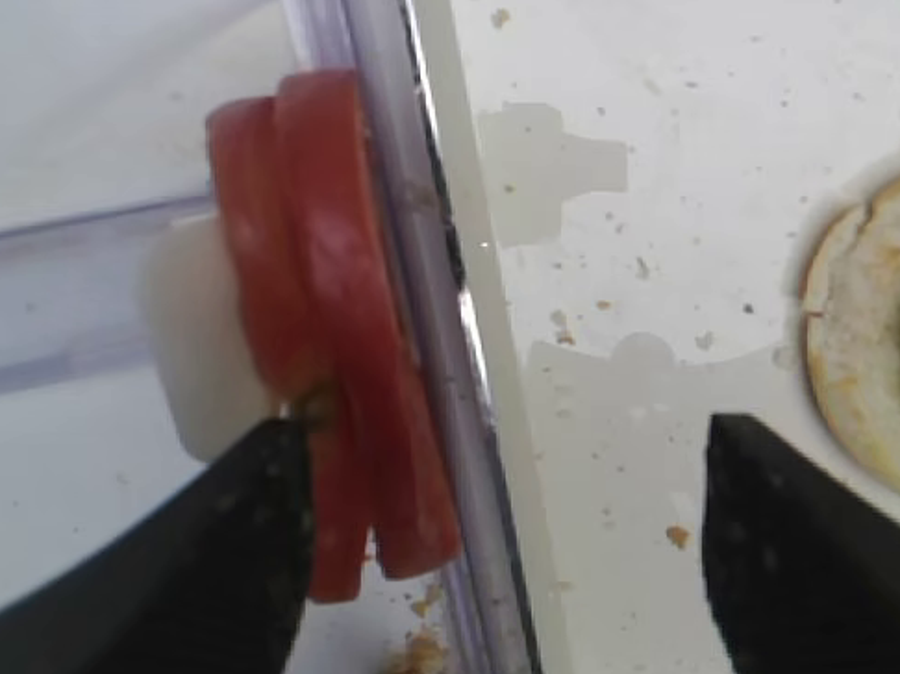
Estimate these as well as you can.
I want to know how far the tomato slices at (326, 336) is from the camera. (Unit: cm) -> The depth of the tomato slices at (326, 336) is 14 centimetres.
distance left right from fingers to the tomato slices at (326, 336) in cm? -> The lateral move that lines the hand up with the tomato slices at (326, 336) is 3 centimetres left.
